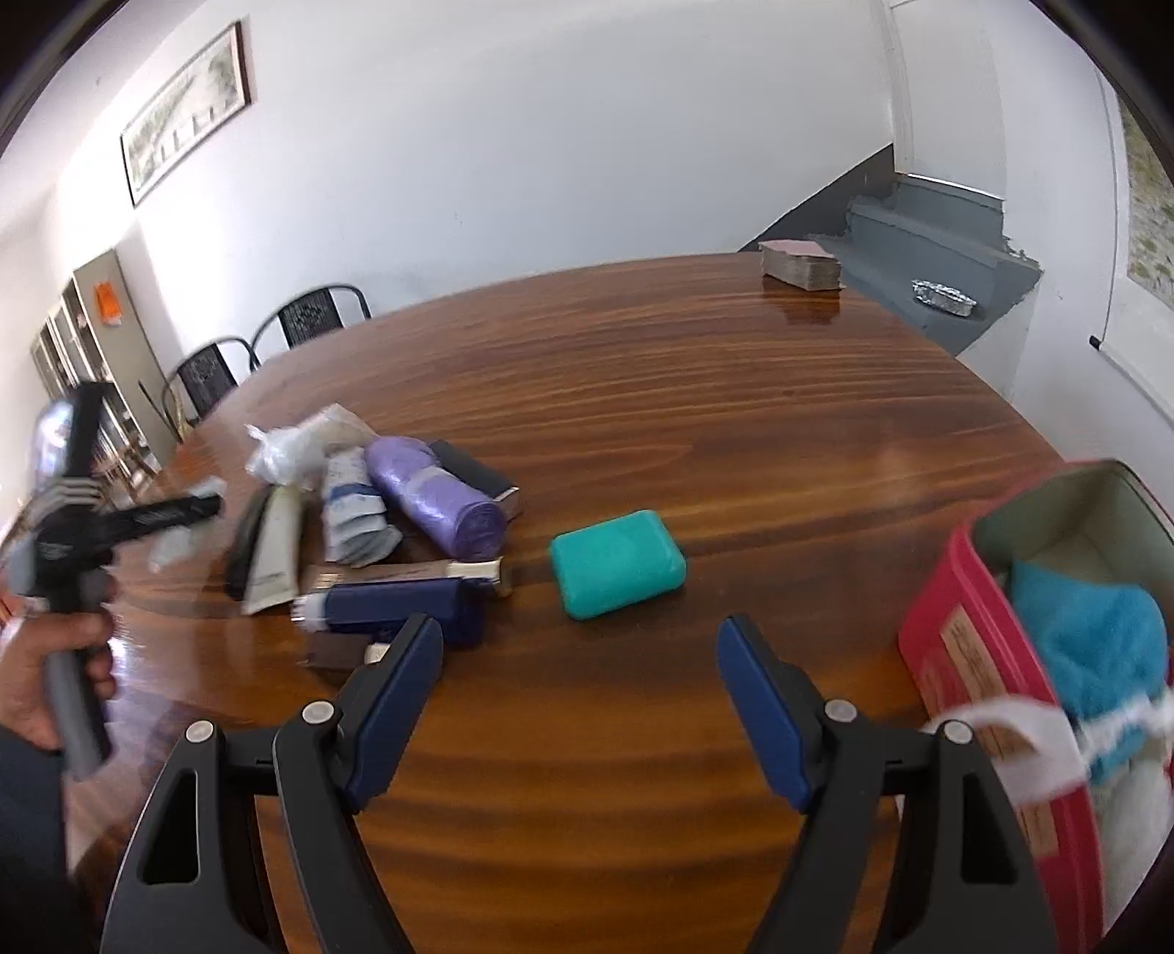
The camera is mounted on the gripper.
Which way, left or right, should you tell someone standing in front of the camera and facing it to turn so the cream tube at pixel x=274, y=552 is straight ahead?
Right
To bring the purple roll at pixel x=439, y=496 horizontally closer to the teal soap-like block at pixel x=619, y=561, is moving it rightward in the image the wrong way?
No
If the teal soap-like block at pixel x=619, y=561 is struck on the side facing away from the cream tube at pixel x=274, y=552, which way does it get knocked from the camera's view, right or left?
Left
